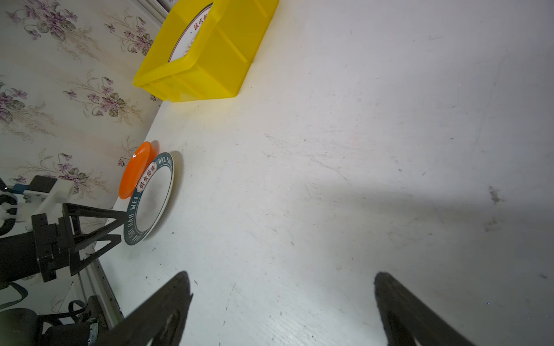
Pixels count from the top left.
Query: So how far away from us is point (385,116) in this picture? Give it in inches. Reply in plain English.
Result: I'd say 7 inches.
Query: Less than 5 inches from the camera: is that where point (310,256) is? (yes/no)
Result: no
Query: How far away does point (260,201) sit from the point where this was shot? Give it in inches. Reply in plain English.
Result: Depth: 9 inches.
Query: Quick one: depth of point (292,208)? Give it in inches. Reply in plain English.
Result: About 8 inches from the camera.
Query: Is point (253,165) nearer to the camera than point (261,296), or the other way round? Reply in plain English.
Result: It's point (261,296).
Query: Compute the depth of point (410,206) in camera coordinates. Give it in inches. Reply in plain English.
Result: The camera is 6 inches from point (410,206).
